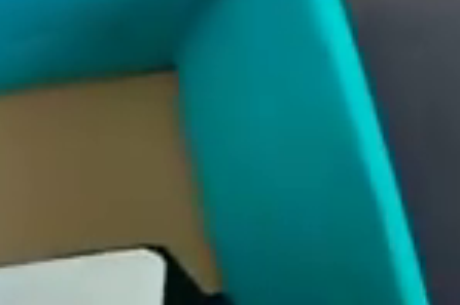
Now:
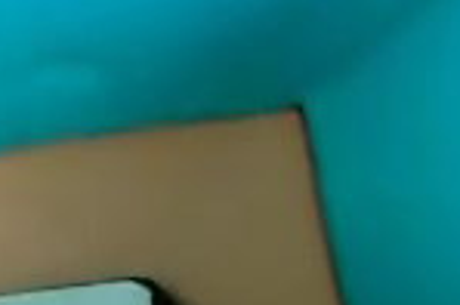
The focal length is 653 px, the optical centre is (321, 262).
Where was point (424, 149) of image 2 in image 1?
[219, 75]
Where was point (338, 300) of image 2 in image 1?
[194, 182]
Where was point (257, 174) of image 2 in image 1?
[145, 107]
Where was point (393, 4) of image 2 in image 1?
[197, 0]
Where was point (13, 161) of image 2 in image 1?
[3, 100]
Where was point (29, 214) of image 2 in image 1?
[11, 129]
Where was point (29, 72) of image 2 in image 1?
[16, 41]
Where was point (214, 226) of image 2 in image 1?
[118, 137]
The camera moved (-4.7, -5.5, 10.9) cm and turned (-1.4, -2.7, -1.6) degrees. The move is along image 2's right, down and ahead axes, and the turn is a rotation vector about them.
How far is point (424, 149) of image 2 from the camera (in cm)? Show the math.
In image 1: (219, 75)
Lens distortion: too large to triangulate
Depth by eye ≈ 13.3 cm
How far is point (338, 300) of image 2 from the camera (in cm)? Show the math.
In image 1: (194, 182)
Lens distortion: small
Corrected for the turn = (194, 182) rotated by (1.4, 2.7, 1.6) degrees = (228, 163)
Parallax in y = 163 - 300 = -137 px
Pixels from centre = 163 - 262 = -99 px
Depth = (focal length × move down - pixels from centre × move ahead) / parallax = (653 × (-5.5) - (-99) × 10.9) / (-137) = (-3591.5 - (-1079.1)) / (-137) = -2512.4 / (-137) = 18.3 cm
